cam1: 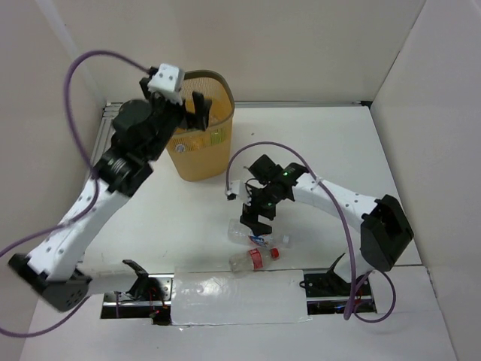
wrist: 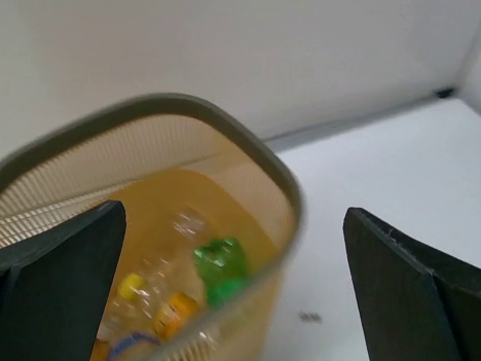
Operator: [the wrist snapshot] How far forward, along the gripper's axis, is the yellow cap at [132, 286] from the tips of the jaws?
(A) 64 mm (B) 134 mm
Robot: (B)
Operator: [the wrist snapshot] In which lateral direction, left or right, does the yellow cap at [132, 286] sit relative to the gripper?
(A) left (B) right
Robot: (A)
